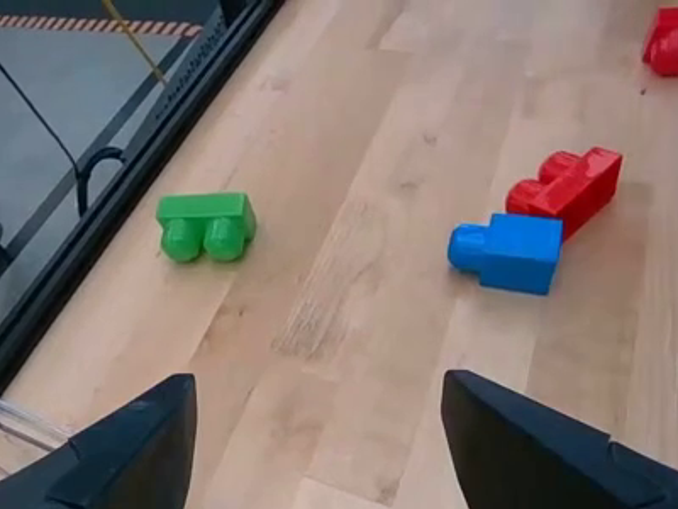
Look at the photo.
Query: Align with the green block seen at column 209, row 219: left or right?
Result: left
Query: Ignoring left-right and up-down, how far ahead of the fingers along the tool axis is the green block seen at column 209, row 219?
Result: 27.5 cm or so.
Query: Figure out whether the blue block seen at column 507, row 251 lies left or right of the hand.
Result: The answer is right.
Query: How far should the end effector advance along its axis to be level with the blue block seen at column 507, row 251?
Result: The blue block seen at column 507, row 251 is 20.1 cm ahead.
